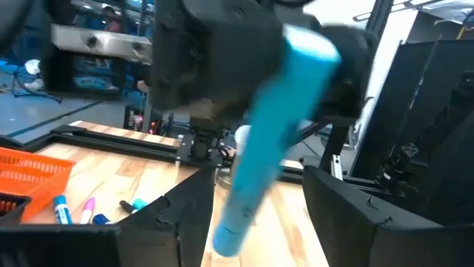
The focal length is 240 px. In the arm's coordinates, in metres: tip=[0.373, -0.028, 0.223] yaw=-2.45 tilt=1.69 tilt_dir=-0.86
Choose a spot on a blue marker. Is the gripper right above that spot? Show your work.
Blue marker: pixel (61, 210)
Going straight down, the gripper lands at: (253, 211)
Offset right in the image ≈ -0.249 m
Offset up in the image ≈ 0.222 m
Image right, in the arm's axes = (cos(yaw), sin(yaw)) = (cos(-2.45), sin(-2.45)) = (-0.770, -0.638)
Image up, in the arm's axes = (-sin(yaw), cos(yaw)) = (0.638, -0.770)
Move = offset right × image right + offset up × image up = -0.249 × (-0.770, -0.638) + 0.222 × (0.638, -0.770) = (0.333, -0.012) m
Goal = tip + move = (0.373, -0.028) + (0.333, -0.012) = (0.706, -0.040) m
Length of the move = √(0.333² + (-0.012)²) = 0.333 m
Lined up (within 0.02 m)? 0.333 ≥ 0.02, so no
